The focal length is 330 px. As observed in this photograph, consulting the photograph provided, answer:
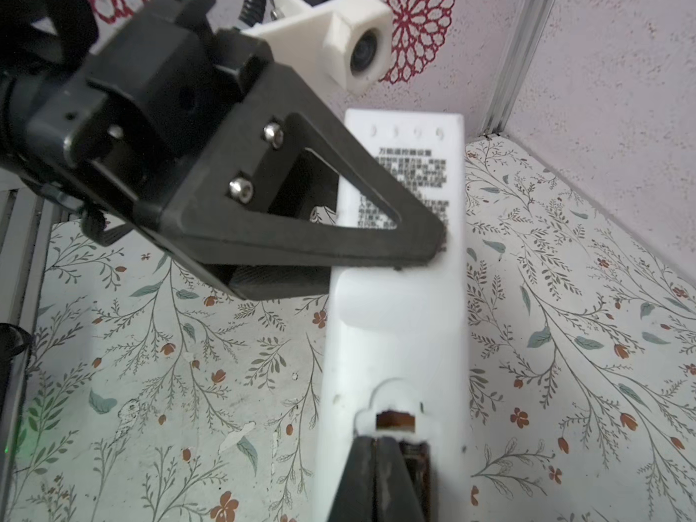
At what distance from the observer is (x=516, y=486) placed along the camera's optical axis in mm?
253

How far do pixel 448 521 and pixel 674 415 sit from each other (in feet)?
1.163

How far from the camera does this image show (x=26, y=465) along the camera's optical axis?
0.862ft

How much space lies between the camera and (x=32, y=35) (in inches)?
5.07

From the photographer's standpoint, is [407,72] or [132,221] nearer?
[132,221]

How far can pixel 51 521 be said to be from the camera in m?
0.242

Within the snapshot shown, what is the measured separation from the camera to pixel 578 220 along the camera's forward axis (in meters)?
0.465

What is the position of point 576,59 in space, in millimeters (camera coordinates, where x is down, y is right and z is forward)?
(-302, 367, 507)

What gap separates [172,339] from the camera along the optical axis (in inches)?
12.99

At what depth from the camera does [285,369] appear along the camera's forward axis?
0.313 metres

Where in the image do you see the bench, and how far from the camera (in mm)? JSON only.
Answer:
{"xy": [626, 390], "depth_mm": 303}

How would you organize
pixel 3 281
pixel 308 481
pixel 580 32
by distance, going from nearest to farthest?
1. pixel 308 481
2. pixel 3 281
3. pixel 580 32

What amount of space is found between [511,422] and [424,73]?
517mm

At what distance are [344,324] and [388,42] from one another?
13.9cm

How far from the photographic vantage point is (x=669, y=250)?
0.441 metres

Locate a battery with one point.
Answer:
[417,465]

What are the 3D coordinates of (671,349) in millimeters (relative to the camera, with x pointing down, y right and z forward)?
(91, 356, 334)

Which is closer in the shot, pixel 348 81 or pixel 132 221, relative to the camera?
pixel 132 221

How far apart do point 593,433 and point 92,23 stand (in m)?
0.410

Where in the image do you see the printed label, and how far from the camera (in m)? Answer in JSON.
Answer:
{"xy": [410, 179], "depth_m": 0.124}
